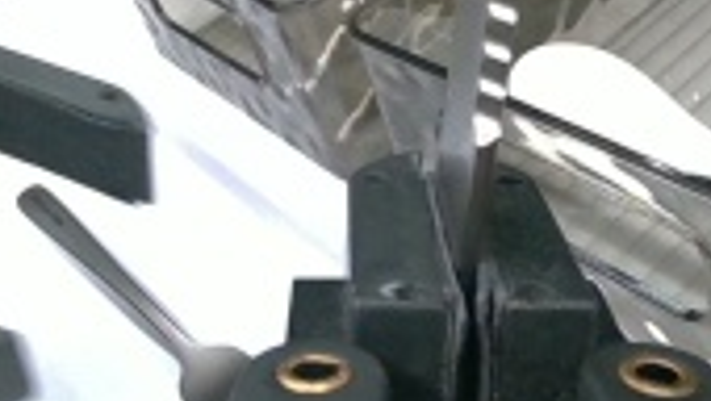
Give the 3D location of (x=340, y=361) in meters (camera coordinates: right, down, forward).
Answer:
(-0.001, 0.012, 0.070)

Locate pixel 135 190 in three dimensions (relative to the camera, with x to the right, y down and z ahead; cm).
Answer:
(-4.4, -0.2, 18.2)

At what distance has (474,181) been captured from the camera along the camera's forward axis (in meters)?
0.084

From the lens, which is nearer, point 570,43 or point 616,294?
point 616,294

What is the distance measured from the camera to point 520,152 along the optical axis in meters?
0.222

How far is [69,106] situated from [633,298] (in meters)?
0.139

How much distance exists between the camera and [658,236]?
20.0cm

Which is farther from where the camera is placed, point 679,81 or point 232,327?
point 679,81

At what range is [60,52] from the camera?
449 millimetres

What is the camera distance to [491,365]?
0.077 metres

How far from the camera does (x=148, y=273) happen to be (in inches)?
12.51

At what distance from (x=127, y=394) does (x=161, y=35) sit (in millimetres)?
169

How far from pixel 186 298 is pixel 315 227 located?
1.95 inches

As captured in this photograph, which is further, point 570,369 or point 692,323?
point 692,323

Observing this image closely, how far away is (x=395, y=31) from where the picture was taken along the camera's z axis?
11.50 inches

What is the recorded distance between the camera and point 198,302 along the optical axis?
30.1cm

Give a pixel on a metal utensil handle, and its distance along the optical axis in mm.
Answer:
[110, 281], 319 mm

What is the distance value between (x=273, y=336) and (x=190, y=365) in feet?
0.089
